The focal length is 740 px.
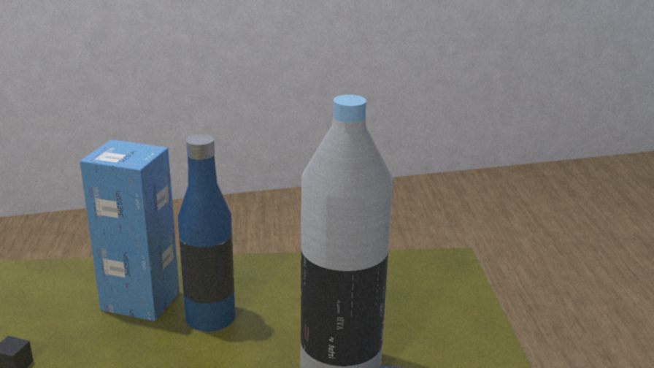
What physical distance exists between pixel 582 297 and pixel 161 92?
1725 mm

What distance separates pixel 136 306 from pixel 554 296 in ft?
6.340

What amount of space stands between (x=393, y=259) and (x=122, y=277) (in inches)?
14.31

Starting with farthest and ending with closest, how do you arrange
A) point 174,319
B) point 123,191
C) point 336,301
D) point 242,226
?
1. point 242,226
2. point 174,319
3. point 123,191
4. point 336,301

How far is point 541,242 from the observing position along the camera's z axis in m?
2.851

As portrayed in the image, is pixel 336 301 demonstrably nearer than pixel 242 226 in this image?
Yes

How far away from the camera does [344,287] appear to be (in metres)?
0.719

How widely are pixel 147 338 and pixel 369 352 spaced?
0.268 meters

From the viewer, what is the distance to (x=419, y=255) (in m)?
1.035

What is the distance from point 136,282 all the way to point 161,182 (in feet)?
0.406

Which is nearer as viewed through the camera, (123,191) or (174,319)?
(123,191)

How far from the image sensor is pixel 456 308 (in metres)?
0.924

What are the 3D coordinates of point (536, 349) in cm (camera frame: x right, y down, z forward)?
(63.6, 50.3, 226.5)

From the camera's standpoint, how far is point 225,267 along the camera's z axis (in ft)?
2.778

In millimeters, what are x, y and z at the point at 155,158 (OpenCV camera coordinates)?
(-191, -29, 832)

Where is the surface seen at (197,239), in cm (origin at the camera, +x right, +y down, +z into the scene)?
(-14.2, 6.1, 81.8)

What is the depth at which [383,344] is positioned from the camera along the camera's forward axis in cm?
85.8

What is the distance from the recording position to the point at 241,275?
98.2cm

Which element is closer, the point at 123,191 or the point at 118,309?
the point at 123,191

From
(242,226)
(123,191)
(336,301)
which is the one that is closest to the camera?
(336,301)

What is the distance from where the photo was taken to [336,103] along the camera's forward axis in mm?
675

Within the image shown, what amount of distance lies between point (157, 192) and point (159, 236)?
0.056 m

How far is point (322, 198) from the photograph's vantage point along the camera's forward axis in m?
0.684
